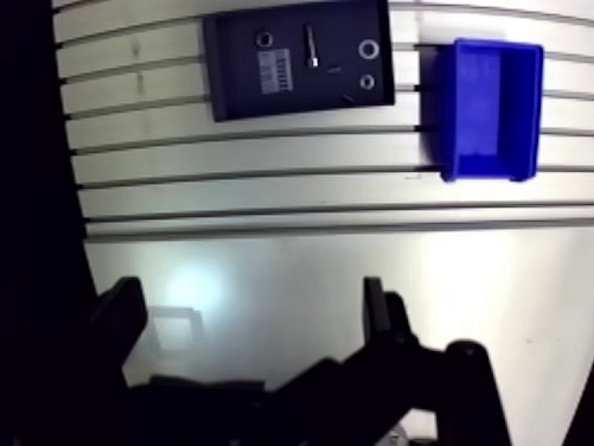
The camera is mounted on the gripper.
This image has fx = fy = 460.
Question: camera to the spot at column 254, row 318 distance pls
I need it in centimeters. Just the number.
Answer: 63.2

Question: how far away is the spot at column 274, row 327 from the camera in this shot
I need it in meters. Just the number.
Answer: 0.636

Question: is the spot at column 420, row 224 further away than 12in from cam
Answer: Yep

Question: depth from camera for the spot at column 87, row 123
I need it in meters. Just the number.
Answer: 0.557

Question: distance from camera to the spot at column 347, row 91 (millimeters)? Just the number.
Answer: 514

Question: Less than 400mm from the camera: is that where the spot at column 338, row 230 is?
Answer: Nope

